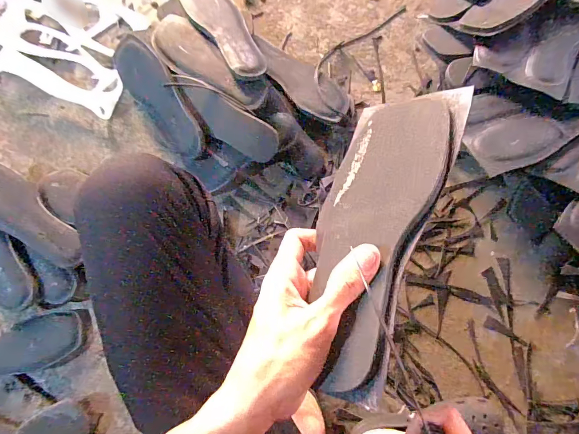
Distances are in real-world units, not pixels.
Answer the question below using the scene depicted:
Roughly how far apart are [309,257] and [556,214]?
1.770ft

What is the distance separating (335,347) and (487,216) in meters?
0.552

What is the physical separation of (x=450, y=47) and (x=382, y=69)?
12.7 centimetres

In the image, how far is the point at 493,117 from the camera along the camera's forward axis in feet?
2.107

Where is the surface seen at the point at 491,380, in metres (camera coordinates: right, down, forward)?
(0.364, 0.294, 0.589)

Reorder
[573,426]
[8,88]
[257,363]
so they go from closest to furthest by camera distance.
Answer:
[257,363], [573,426], [8,88]

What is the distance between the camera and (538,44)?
0.618 meters

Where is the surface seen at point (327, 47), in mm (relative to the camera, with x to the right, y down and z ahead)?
(84, -344, 761)

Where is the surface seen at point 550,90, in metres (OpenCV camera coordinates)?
(0.442, -0.211, 0.591)

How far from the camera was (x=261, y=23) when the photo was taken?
2.513 ft

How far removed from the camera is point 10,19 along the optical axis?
0.785 m

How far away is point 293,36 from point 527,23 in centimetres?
43.1

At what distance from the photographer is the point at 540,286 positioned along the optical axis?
0.614 metres

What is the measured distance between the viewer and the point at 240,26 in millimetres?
682

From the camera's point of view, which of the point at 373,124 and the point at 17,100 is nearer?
the point at 373,124

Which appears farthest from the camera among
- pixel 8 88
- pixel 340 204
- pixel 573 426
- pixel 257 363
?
pixel 8 88

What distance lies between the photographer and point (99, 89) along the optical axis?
0.731 meters

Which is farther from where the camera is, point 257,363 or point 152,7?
point 152,7

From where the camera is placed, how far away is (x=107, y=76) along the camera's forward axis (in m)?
0.744

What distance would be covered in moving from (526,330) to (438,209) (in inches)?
10.96

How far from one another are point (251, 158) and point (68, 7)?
0.504 metres

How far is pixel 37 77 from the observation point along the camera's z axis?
0.744 m

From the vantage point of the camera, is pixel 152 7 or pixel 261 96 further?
pixel 152 7
